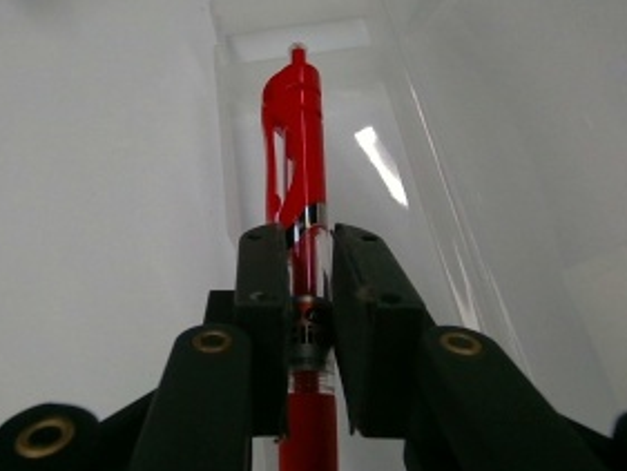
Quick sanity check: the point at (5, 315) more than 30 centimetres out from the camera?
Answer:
no
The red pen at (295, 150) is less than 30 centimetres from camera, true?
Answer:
yes
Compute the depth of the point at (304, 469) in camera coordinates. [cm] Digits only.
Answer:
8.3
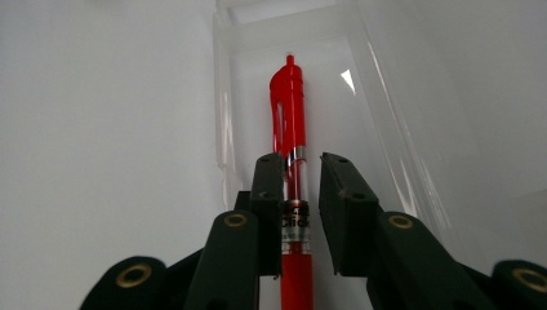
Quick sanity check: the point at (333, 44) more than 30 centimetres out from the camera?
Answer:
no
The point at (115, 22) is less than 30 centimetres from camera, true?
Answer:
yes
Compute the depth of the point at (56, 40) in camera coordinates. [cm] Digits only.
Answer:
18.8
